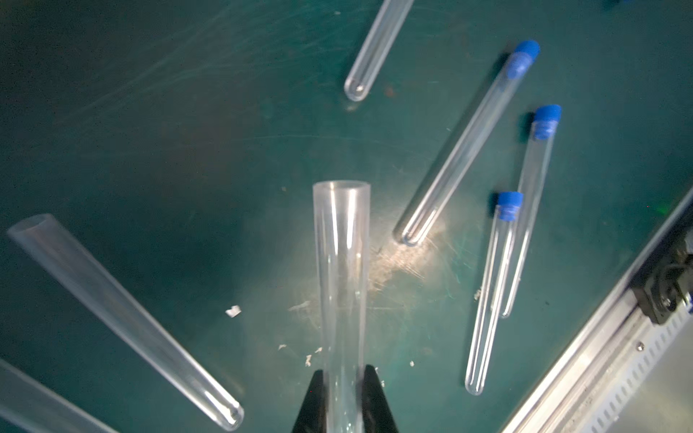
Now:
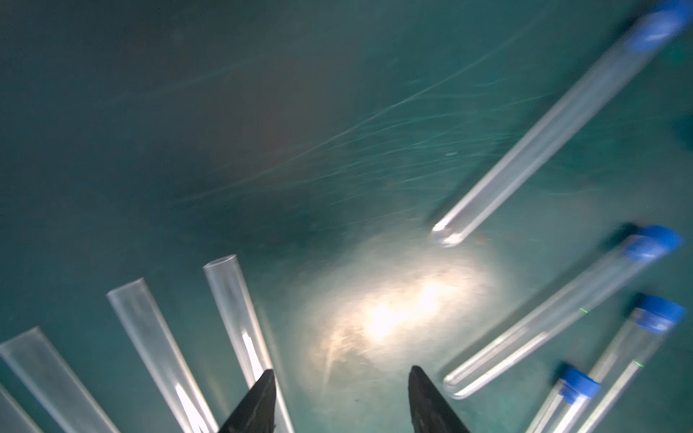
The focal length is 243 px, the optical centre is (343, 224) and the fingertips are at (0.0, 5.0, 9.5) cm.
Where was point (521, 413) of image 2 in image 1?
[475, 250]
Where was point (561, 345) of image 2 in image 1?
[487, 177]
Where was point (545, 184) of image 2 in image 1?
[426, 28]
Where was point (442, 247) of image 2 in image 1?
[354, 102]
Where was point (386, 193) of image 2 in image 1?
[290, 64]
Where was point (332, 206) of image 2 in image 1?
[242, 86]
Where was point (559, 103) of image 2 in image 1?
out of view
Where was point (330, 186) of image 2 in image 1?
[234, 66]
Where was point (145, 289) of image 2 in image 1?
[56, 224]
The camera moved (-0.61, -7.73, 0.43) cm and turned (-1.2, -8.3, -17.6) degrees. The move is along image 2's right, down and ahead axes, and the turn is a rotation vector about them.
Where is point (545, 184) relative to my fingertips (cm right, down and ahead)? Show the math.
Same point in image 1: (426, 28)
Lens distortion: small, but non-square pixels can throw off triangulation
Depth ≈ 14.1 cm
Right of the camera = (x - centre x) * depth / focal length = (545 - 343) * 14.1 / 243 = 11.7 cm
Down from the camera = (y - centre y) * depth / focal length = (184 - 224) * 14.1 / 243 = -2.3 cm
Offset = (right, down, depth) - fingertips = (11.7, -2.3, 14.1) - (0.0, 5.0, 9.5) = (11.7, -7.3, 4.6) cm
Between the fingers? no
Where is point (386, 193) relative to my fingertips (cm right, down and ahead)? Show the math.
Same point in image 1: (290, 64)
Lens distortion: small
Corrected for the turn = (290, 64) rotated by (1.2, 8.3, 17.6) degrees = (377, 54)
Parallax in y = 54 - 193 = -139 px
Pixels from centre = 54 - 224 = -170 px
Depth = (focal length * move down - pixels from centre * move ahead) / parallax = (243 * (-7.73) - (-170) * 0.43) / (-139) = (-1878.39 - (-73.1)) / (-139) = -1805.29 / (-139) = 13.0 cm
Right of the camera ≈ 2.3 cm
Down from the camera ≈ -1.5 cm
Offset = (right, down, depth) - fingertips = (2.3, -1.5, 13.0) - (0.0, 5.0, 9.5) = (2.3, -6.5, 3.5) cm
Between the fingers? no
